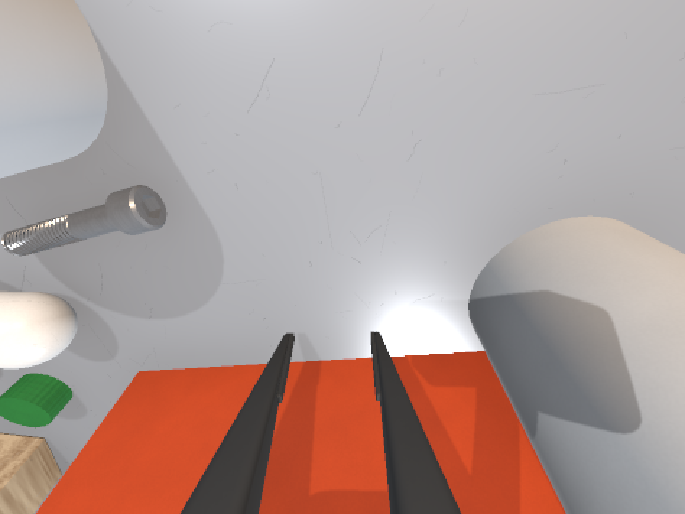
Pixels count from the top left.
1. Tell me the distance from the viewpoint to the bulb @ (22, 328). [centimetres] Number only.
13.4
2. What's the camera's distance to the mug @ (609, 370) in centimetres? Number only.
8.1
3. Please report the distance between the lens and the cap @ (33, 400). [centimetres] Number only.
18.2
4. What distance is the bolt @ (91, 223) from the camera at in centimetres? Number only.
12.0
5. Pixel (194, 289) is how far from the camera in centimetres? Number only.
15.6
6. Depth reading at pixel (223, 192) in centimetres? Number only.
12.8
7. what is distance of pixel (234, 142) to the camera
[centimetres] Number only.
11.7
